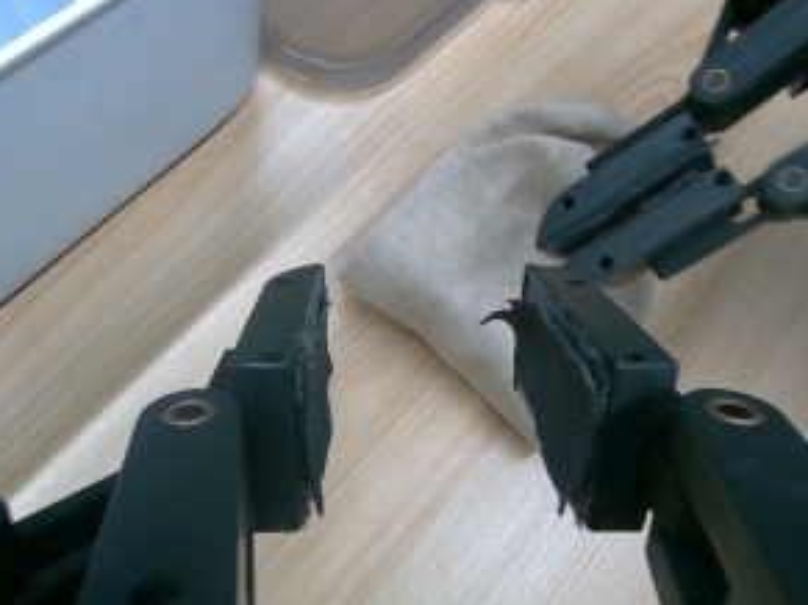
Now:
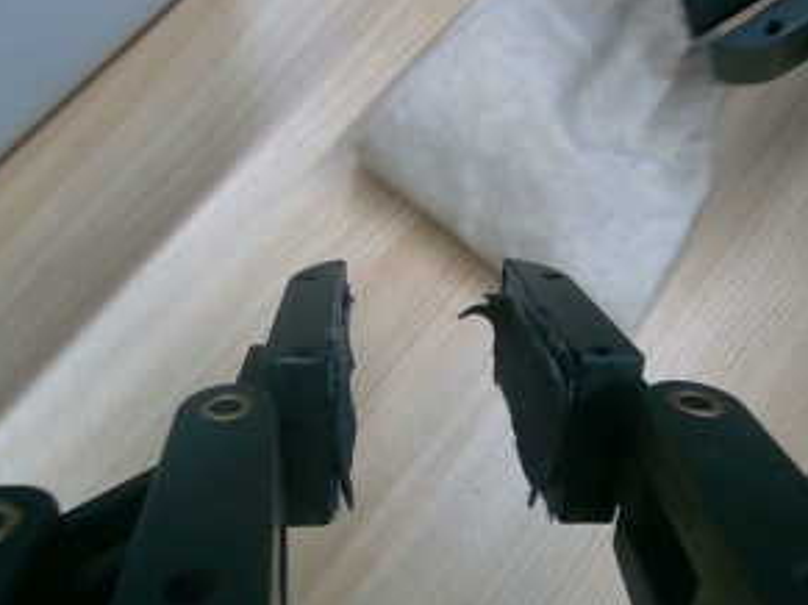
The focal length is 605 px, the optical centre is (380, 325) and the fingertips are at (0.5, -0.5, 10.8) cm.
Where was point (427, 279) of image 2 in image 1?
[401, 376]
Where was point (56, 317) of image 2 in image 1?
[86, 394]
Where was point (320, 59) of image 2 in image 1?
[323, 186]
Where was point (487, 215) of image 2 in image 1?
[455, 316]
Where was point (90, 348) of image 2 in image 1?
[112, 419]
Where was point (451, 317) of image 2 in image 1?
[422, 407]
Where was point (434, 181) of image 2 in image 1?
[409, 292]
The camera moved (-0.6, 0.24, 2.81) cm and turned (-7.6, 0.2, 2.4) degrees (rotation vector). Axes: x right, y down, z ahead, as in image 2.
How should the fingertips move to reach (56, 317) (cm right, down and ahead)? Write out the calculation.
Same point in image 1: (86, 394)
Lens distortion: small
Corrected for the turn = (86, 394) rotated by (7.6, -0.2, -2.4) degrees = (87, 326)
Disparity in x = 87 − 56 = 31 px
Pixels from centre = 87 − 380 = -293 px
Depth = (focal length × move right − pixels from centre × move ahead) ÷ disparity = (605 × (-0.6) − (-293) × 2.81) ÷ 31 = (-363 − (-823.33)) ÷ 31 = 460.33 ÷ 31 = 14.8 cm
Right of the camera = (x − centre x) × depth ÷ focal length = (56 − 380) × 14.8 ÷ 605 = -7.9 cm
Down from the camera = (y − centre y) × depth ÷ focal length = (317 − 325) × 14.8 ÷ 605 = -0.2 cm
From the fingertips = (right, down, depth) − fingertips = (-7.9, -0.2, 14.8) − (0.5, -0.5, 10.8) = (-8.4, 0.3, 4.0) cm
Between the fingers? no
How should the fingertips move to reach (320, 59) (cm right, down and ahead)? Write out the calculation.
Same point in image 1: (323, 186)
Lens distortion: small
Corrected for the turn = (323, 186) rotated by (7.6, -0.2, -2.4) degrees = (311, 101)
Disparity in y = 101 − 59 = 42 px
Pixels from centre = 101 − 325 = -224 px
Depth = (focal length × move down − pixels from centre × move ahead) ÷ disparity = (605 × 0.24 − (-224) × 2.81) ÷ 42 = (145.2 − (-629.44)) ÷ 42 = 774.64 ÷ 42 = 18.4 cm
Right of the camera = (x − centre x) × depth ÷ focal length = (320 − 380) × 18.4 ÷ 605 = -1.8 cm
Down from the camera = (y − centre y) × depth ÷ focal length = (59 − 325) × 18.4 ÷ 605 = -8.1 cm
From the fingertips = (right, down, depth) − fingertips = (-1.8, -8.1, 18.4) − (0.5, -0.5, 10.8) = (-2.3, -7.6, 7.6) cm
Between the fingers? no
